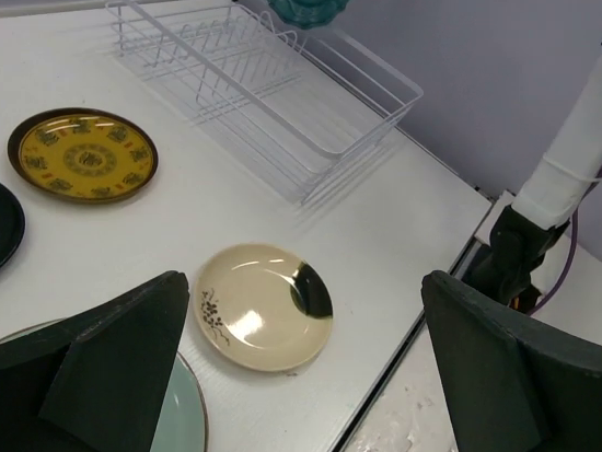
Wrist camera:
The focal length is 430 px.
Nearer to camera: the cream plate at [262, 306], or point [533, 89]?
cream plate at [262, 306]

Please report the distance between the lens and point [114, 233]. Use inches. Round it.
18

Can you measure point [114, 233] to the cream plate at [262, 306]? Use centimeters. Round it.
17

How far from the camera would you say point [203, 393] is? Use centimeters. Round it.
39

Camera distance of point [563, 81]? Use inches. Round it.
27

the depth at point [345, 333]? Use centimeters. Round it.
48

